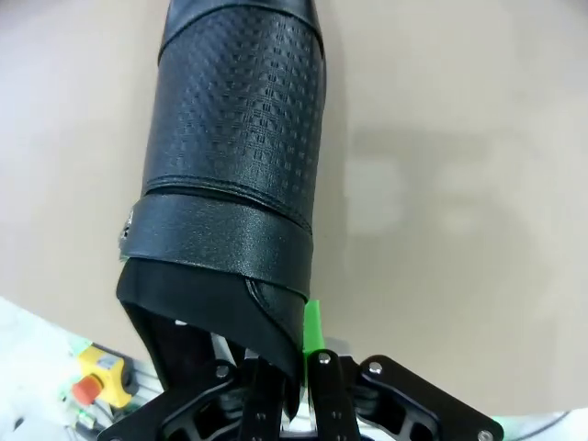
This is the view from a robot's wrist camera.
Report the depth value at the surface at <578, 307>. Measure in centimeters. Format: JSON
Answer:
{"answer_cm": 17.2}
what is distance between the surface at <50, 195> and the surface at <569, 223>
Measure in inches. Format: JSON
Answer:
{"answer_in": 16.0}
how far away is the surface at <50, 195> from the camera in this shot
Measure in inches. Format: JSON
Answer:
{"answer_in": 9.6}
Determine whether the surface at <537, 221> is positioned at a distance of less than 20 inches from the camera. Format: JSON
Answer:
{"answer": true}
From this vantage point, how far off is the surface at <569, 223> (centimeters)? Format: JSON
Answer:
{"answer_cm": 16.4}
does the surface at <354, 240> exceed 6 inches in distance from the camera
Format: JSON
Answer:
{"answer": true}
